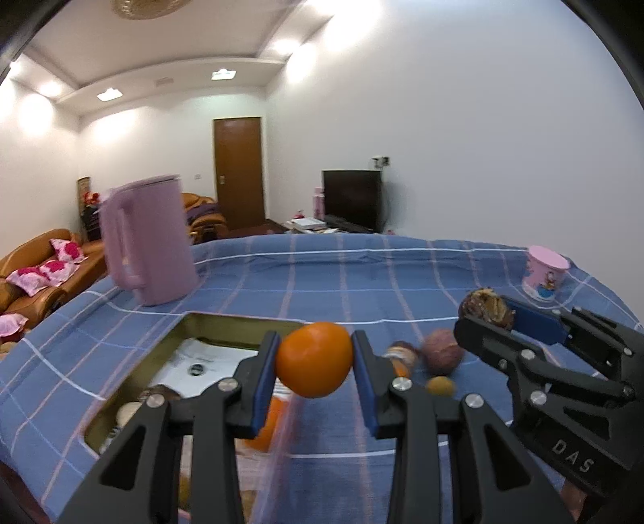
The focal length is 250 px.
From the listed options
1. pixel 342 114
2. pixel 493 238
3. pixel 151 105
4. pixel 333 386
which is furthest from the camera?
pixel 151 105

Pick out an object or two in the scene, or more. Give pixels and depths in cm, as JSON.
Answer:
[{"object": "gold-lined tin", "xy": [225, 318], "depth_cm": 25.7}, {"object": "pink pitcher", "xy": [149, 242], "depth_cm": 33.2}, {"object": "purple fruit", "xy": [442, 351], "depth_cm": 20.2}]

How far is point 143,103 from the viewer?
265.1 cm

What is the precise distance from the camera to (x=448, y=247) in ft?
1.456

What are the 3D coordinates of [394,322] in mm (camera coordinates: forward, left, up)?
(313, -106, -63)

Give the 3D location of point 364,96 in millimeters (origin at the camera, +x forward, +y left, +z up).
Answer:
(1582, -400, 1455)

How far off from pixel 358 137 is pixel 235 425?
7.073 feet

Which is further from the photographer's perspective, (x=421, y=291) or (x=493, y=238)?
(x=493, y=238)

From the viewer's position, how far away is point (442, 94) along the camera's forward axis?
99.5cm

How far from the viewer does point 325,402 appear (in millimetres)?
201

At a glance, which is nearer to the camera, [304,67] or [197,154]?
[304,67]

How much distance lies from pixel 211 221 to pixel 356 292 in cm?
314.9

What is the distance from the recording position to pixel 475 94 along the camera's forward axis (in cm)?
81.6

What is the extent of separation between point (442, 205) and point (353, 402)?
1403mm

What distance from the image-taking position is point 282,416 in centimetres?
14.1

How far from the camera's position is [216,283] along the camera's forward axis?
0.433 m

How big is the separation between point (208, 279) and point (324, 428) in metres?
0.374

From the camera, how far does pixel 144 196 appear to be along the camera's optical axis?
303 millimetres
